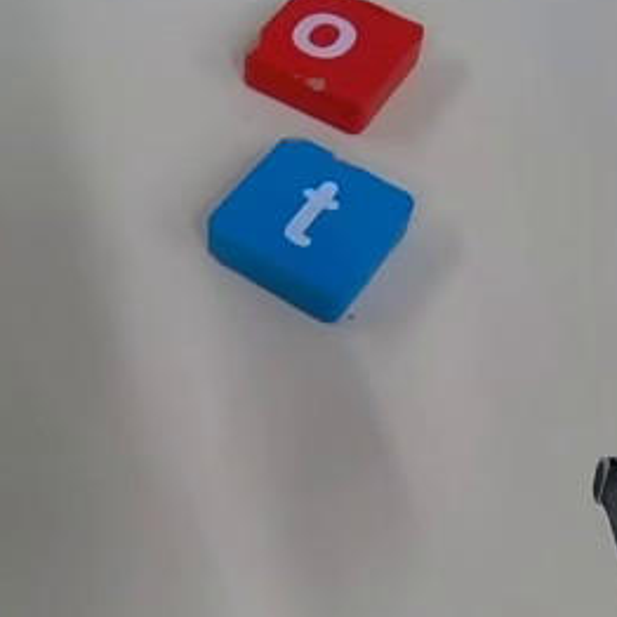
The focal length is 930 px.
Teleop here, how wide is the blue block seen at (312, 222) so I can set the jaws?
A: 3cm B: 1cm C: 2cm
A
